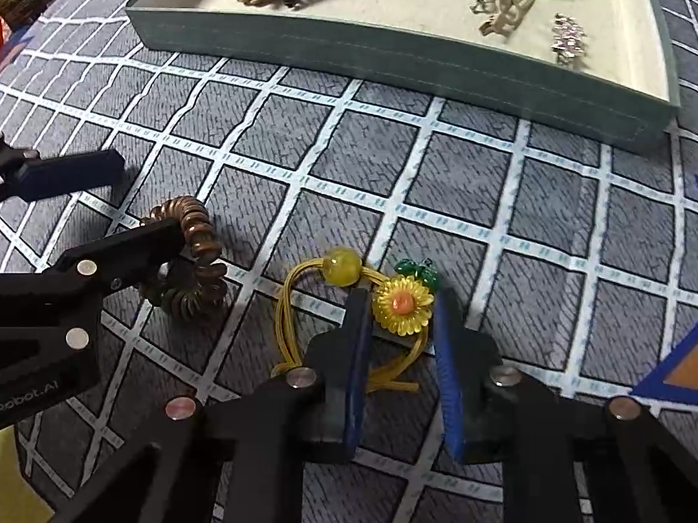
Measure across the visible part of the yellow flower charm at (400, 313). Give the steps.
Real span ≈ 1.9 cm
Edges: (397, 334), (407, 276)
Span in the image = √((407 - 397)² + (334 - 276)²) = 59 px
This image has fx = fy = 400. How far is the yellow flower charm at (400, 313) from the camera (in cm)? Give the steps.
Distance from the camera = focal length × real span / span in the image = 400 × 1.9 / 59 = 12.9 cm
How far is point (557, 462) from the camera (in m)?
0.051
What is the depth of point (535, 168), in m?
0.152
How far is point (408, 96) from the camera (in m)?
0.172
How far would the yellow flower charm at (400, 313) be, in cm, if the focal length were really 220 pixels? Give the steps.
Distance from the camera = focal length × real span / span in the image = 220 × 1.9 / 59 = 7.1 cm
